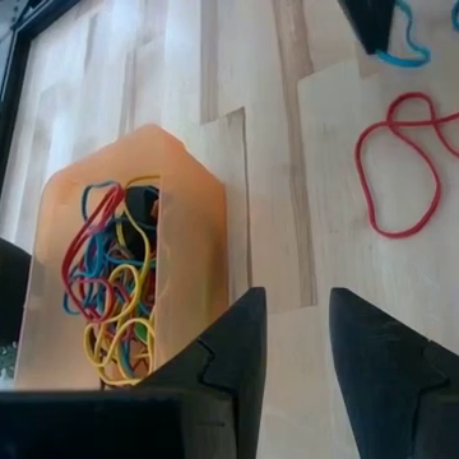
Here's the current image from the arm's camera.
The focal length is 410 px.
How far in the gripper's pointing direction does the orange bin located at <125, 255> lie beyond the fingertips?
150 mm
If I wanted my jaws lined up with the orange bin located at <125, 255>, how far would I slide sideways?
99 mm to the left
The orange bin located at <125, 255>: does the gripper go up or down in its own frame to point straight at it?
down
